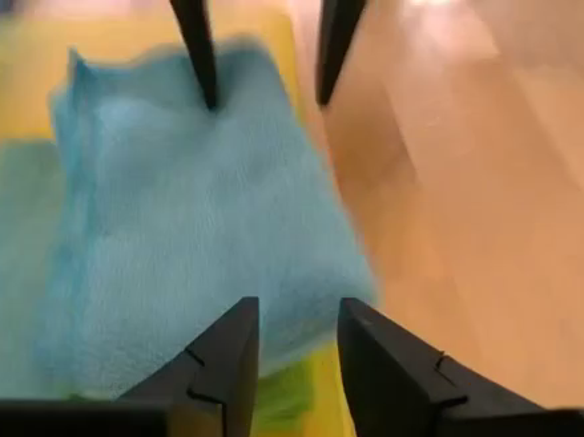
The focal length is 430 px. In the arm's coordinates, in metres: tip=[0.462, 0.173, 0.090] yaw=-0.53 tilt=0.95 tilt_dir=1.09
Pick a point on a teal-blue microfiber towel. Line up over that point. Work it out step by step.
Teal-blue microfiber towel: at (202, 225)
Going straight down, the gripper lands at: (301, 350)
Error right in the picture ≈ -0.032 m
Error up in the picture ≈ 0.044 m
Picture right, in the arm's axes = (cos(yaw), sin(yaw)) = (cos(-0.53), sin(-0.53)) = (0.863, -0.506)
Picture up, in the arm's axes = (-sin(yaw), cos(yaw)) = (0.506, 0.863)
Move = error right × picture right + error up × picture up = -0.032 × (0.863, -0.506) + 0.044 × (0.506, 0.863) = (-0.005, 0.054) m
New position = tip + move = (0.462, 0.173) + (-0.005, 0.054) = (0.457, 0.227) m
Distance to move = √((-0.005)² + 0.054²) = 0.054 m
Lined up before moving (within 0.02 m)? 0.054 ≥ 0.02, so no
